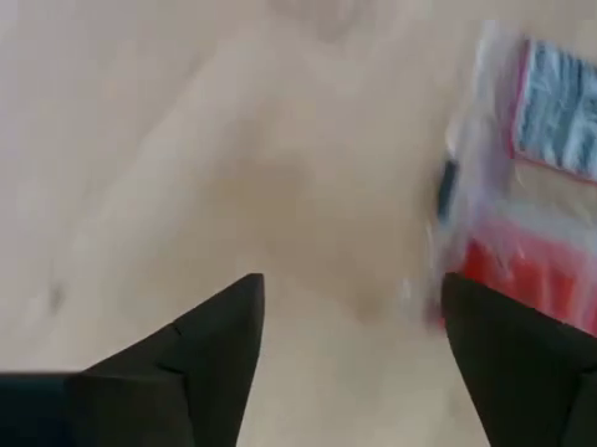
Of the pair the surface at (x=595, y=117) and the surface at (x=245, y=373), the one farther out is the surface at (x=595, y=117).
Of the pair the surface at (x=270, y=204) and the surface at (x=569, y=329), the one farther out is the surface at (x=270, y=204).
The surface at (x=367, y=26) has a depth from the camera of 126 mm.
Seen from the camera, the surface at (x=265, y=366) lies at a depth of 131 mm.
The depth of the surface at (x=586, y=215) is 140 mm.
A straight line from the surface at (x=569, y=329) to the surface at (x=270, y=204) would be 85 mm long.
